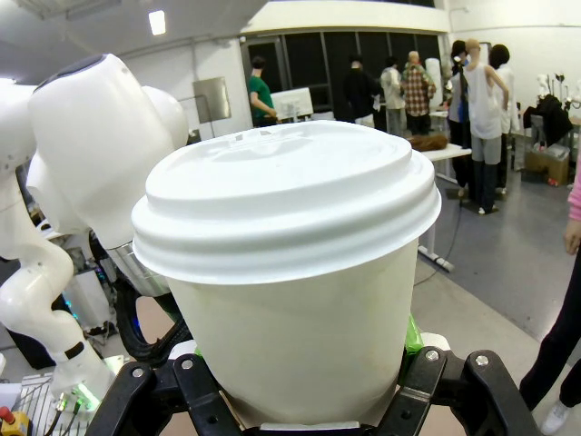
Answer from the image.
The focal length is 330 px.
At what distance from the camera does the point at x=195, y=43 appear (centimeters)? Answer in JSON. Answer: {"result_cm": 534.4}
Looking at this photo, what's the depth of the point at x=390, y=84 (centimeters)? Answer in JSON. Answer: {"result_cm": 489.8}
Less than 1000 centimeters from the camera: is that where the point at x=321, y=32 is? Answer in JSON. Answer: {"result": true}
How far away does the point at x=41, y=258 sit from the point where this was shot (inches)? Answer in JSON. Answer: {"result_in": 23.1}
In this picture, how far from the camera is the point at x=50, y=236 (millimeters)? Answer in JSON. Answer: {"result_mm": 1767}
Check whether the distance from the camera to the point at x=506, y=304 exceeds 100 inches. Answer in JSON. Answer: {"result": false}
